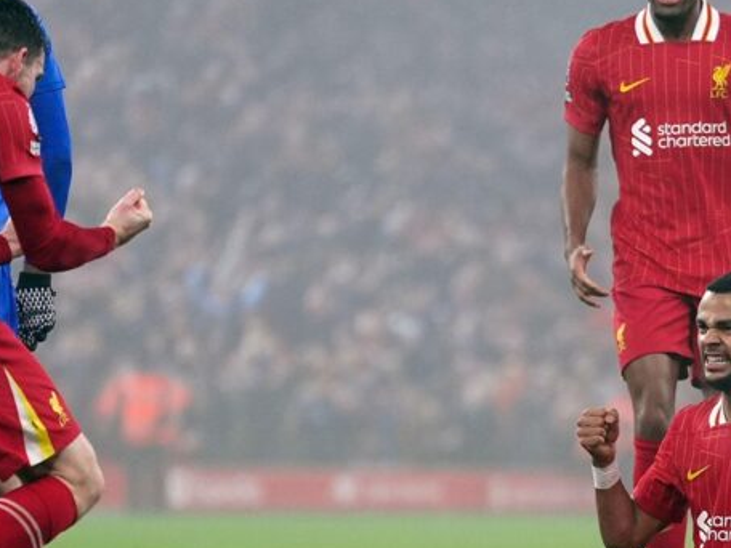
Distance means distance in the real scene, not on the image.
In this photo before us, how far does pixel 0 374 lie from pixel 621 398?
4332 cm

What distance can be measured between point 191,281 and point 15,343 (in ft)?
143

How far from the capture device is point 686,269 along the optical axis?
48.1ft

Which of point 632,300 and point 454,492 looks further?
point 454,492

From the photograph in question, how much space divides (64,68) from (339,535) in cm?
1779

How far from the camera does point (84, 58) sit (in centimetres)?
5769

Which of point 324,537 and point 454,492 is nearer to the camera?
point 324,537

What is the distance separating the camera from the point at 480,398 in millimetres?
53947

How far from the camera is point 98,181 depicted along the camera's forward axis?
2179 inches

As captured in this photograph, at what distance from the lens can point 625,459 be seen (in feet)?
172

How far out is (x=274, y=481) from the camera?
52022mm

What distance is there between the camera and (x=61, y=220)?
1081cm

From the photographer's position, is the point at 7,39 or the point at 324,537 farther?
the point at 324,537

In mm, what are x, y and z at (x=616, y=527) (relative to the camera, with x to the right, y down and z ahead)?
(684, 693, 11965)

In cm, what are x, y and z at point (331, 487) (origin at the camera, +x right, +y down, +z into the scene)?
(-41, 257, 5267)

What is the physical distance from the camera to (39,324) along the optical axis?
1313 cm

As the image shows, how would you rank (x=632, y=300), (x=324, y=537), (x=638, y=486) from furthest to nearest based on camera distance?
(x=324, y=537)
(x=632, y=300)
(x=638, y=486)

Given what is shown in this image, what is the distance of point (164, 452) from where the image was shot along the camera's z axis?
50.8m

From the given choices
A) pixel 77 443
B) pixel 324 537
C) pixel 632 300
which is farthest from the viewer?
pixel 324 537

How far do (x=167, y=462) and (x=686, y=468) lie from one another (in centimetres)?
3924

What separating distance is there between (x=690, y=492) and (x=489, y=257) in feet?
147

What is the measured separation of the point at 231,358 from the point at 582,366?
4838 millimetres

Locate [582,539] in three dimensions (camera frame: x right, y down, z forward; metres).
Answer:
(1.97, 2.41, 39.84)
